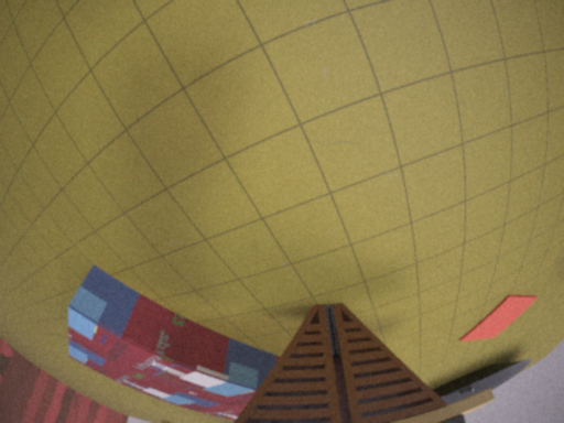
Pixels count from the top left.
- Would you need to slide right to line up with the book?
- no
- What's the depth of the spot at pixel x=35, y=283 in this frame in millimetres? Roughly is fine.
- 125 mm
- In the left-right direction, how far is the plate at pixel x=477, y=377 from the fingers in millimetres? Roughly is fine.
- 206 mm to the right
- Left of the end effector or right of it, where's the tile?
- right
- how far r the fingers from the spot at pixel x=36, y=268
(in millimetres) Roughly is fine.
- 185 mm
- Which side would I find the spot at pixel x=35, y=283 on relative to my fingers, left or right?
- left
- Please report the distance between the lens and the tile. (in millimetres) Roughly is fine.
- 130 mm
